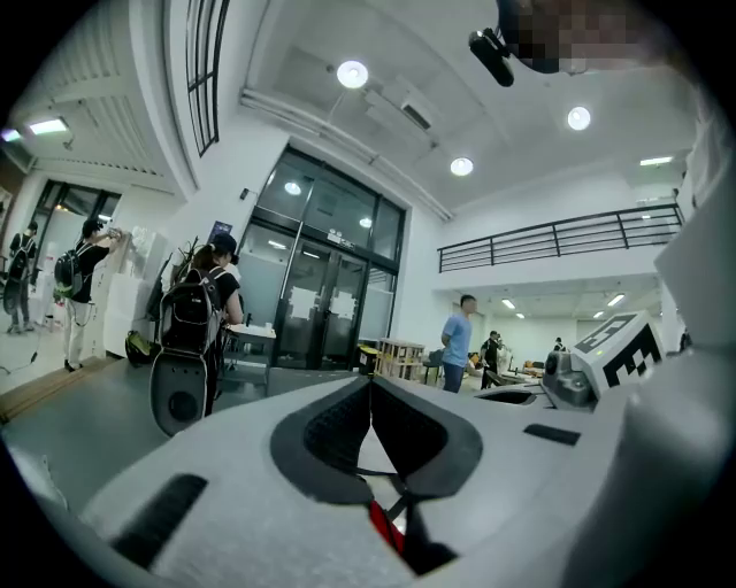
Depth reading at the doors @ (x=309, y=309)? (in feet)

around 10.3 ft

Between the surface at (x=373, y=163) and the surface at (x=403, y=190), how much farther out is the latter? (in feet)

around 2.2 ft

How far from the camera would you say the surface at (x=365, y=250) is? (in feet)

around 12.6 ft

